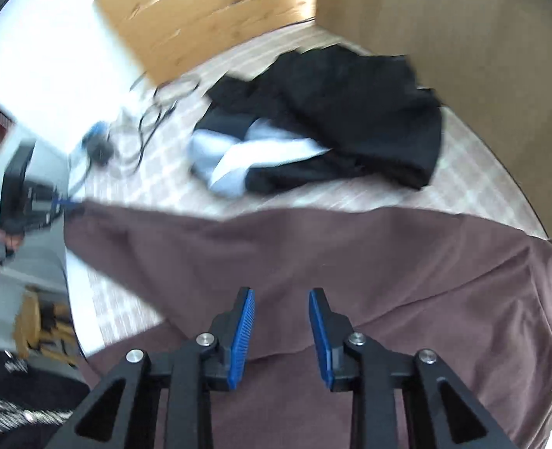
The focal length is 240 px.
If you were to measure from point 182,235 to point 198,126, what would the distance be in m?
0.121

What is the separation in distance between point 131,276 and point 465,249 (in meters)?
0.342

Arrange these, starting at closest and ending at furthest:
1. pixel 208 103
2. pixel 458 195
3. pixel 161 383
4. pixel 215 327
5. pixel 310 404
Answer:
pixel 161 383, pixel 215 327, pixel 310 404, pixel 458 195, pixel 208 103

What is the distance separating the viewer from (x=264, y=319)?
7.31 inches

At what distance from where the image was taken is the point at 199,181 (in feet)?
0.843

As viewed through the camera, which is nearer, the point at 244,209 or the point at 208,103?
the point at 244,209

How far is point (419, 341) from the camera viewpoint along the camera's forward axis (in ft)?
0.488

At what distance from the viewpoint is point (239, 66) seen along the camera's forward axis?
1.116 feet

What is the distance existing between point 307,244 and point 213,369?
14.7 cm

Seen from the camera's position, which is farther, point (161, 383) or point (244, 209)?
point (244, 209)

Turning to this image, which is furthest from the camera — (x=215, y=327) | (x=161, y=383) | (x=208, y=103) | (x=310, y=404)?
(x=208, y=103)

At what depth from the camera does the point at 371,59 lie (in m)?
0.181

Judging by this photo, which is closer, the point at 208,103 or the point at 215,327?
the point at 215,327

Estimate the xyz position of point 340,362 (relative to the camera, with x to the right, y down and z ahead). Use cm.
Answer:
(2.1, 4.5, 6.6)

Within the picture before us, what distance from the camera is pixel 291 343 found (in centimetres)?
17.4

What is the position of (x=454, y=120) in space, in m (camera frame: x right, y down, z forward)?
(0.216, -0.129, 0.213)

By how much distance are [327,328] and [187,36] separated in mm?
497

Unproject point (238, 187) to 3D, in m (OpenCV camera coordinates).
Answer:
(-0.036, -0.035, 0.224)

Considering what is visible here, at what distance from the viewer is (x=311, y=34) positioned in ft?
1.127

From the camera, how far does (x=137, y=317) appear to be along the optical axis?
0.214 m

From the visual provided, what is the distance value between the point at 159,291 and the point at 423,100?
322 mm

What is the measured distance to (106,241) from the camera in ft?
0.870

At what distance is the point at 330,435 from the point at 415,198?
22.2cm
